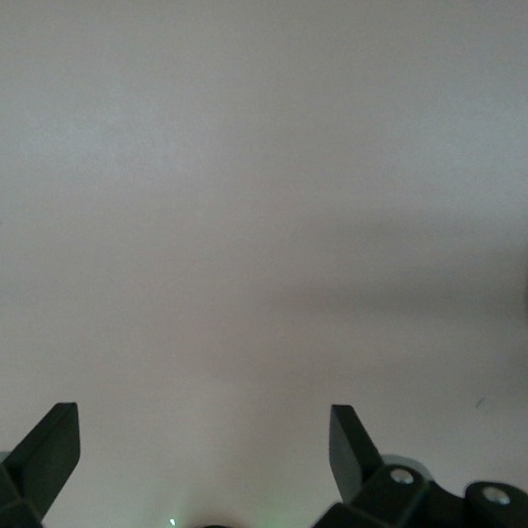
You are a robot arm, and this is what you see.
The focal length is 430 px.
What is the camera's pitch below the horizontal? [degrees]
approximately 79 deg
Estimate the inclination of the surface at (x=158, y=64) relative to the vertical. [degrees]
approximately 90 deg
